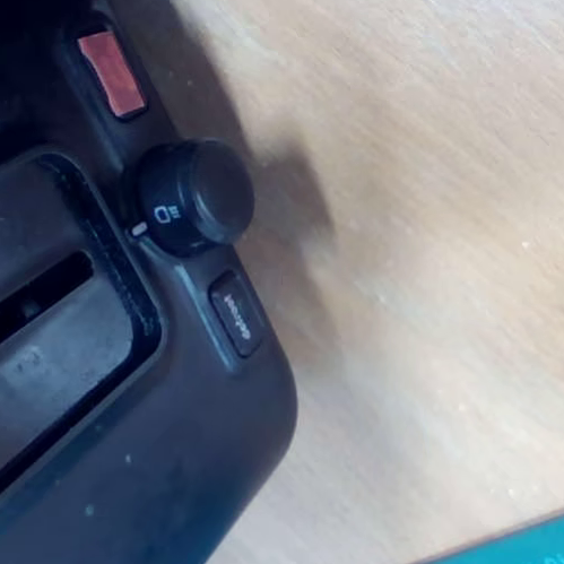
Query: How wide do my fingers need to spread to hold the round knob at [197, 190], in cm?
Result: Roughly 3.7 cm
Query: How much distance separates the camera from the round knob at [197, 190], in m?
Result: Roughly 0.251 m
